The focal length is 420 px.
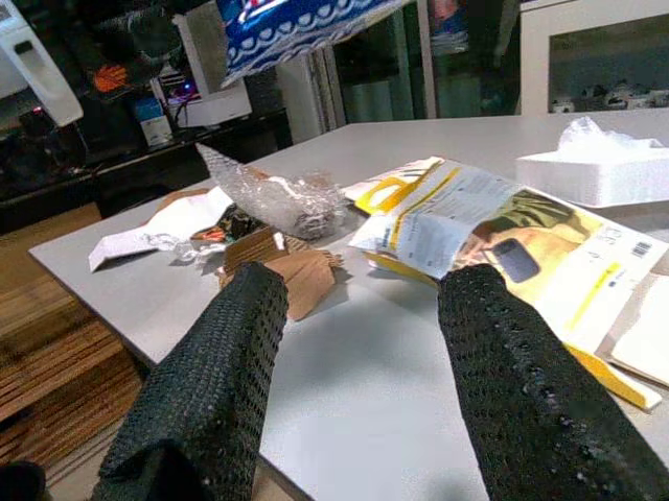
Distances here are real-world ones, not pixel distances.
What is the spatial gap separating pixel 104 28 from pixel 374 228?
0.187 metres

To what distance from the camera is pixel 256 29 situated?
0.186 metres

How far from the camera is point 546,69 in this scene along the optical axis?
3.412 ft

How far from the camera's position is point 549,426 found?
5.7cm

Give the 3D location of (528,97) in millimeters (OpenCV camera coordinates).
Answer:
(502, -384, 1091)

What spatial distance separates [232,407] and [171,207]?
1.679 ft

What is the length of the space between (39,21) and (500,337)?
0.217 metres

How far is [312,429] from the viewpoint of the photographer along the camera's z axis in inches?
8.00

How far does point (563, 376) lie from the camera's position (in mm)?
62

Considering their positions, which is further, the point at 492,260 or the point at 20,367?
the point at 20,367

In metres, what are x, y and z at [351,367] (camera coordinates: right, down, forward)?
(0.009, 0.069, 0.238)

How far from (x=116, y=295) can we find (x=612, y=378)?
1.267 ft

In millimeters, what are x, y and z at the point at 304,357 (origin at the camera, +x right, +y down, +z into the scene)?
(-18, 68, 254)

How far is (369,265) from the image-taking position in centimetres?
33.7

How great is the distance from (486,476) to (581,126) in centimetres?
40.6

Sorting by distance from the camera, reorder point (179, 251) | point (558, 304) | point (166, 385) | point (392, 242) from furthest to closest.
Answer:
point (179, 251) → point (392, 242) → point (558, 304) → point (166, 385)

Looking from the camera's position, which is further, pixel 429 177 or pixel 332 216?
pixel 332 216

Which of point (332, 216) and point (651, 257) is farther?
point (332, 216)

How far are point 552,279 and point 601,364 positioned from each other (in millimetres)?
47

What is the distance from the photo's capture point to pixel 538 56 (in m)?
1.038

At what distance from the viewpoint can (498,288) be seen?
84mm

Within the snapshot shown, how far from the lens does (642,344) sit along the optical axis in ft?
0.645

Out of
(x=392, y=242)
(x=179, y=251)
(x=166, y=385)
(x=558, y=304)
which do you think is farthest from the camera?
(x=179, y=251)
